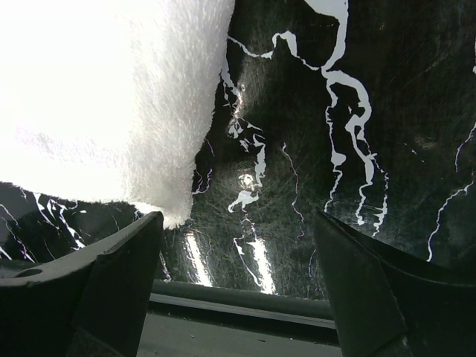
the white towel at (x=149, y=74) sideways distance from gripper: left 1.5 in
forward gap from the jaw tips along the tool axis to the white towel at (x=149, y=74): 1.4 in
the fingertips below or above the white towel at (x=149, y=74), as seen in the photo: below
